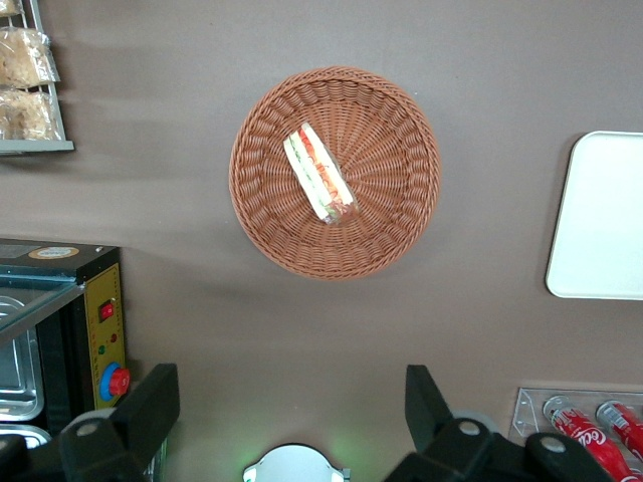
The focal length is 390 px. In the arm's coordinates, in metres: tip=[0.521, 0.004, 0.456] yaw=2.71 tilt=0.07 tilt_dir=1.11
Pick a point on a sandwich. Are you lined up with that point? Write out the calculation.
Sandwich: at (319, 174)
Going straight down, the gripper lands at: (315, 212)
Offset right in the picture: about 0.009 m
Offset up in the picture: about 0.062 m
Picture right, in the arm's axes = (cos(yaw), sin(yaw)) = (cos(2.71), sin(2.71)) = (-0.908, 0.418)
Picture up, in the arm's axes = (-sin(yaw), cos(yaw)) = (-0.418, -0.908)
Move = offset right * picture right + offset up * picture up = 0.009 * (-0.908, 0.418) + 0.062 * (-0.418, -0.908) = (-0.034, -0.053) m
New position = tip + move = (0.521, 0.004) + (-0.034, -0.053) = (0.487, -0.049) m
Length of the move = sqrt((-0.034)^2 + (-0.053)^2) = 0.063 m
Lined up (within 0.02 m)? 0.063 >= 0.02, so no
